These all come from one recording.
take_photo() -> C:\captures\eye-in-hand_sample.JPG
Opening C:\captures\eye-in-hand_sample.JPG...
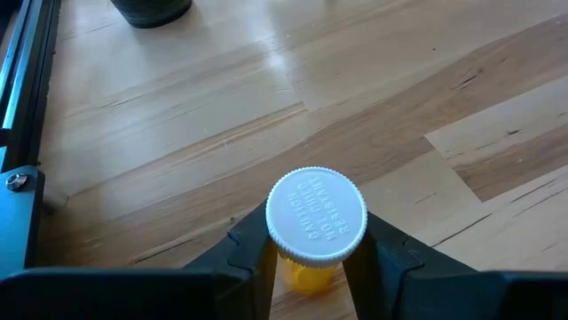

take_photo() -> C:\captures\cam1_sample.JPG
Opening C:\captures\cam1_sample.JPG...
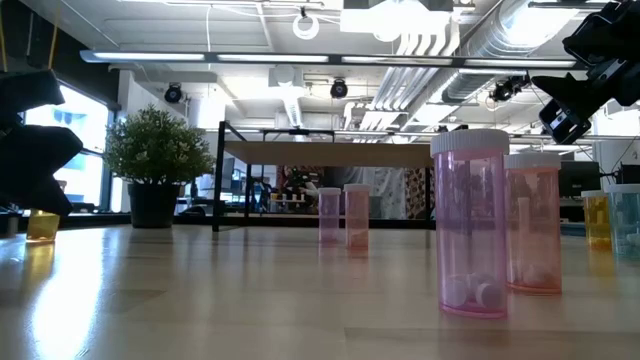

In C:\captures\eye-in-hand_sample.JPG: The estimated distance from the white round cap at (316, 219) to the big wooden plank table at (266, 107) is 5.7 inches.
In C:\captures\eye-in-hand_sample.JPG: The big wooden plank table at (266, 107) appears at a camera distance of 8.2 inches.
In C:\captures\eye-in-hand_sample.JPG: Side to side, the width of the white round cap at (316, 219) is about 1.1 inches.
